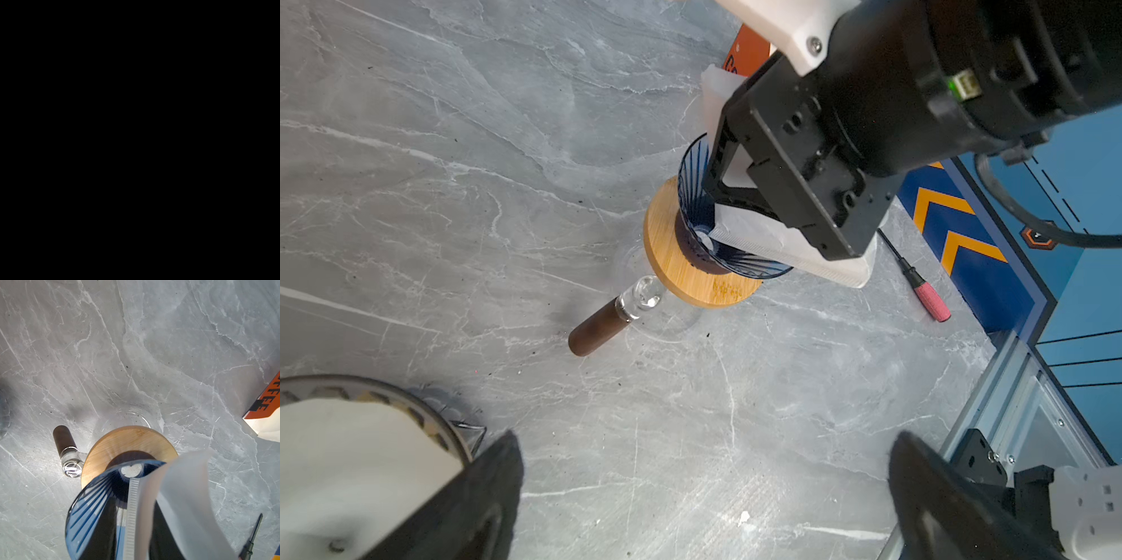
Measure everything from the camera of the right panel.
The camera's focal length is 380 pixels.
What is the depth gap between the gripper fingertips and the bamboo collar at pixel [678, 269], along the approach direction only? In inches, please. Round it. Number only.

6

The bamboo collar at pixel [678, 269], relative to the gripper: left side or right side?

left

